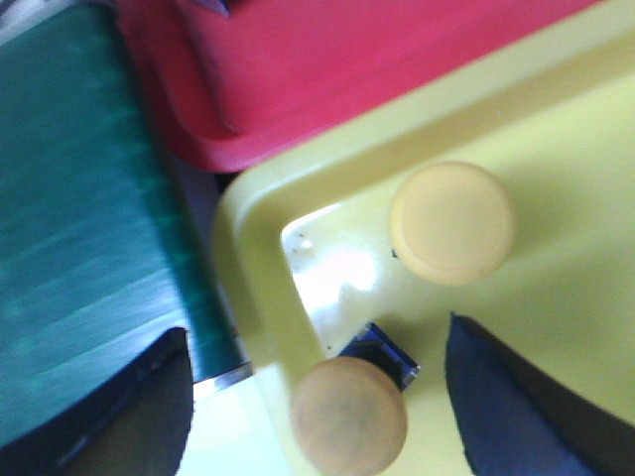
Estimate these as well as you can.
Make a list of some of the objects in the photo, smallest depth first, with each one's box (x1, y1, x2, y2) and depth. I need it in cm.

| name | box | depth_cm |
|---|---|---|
| round wooden knob | [390, 162, 515, 286] | 15.1 |
| round wooden knob | [292, 357, 407, 476] | 15.6 |
| yellow plastic tray | [213, 0, 635, 476] | 24.0 |
| red plastic tray | [120, 0, 598, 172] | 25.2 |

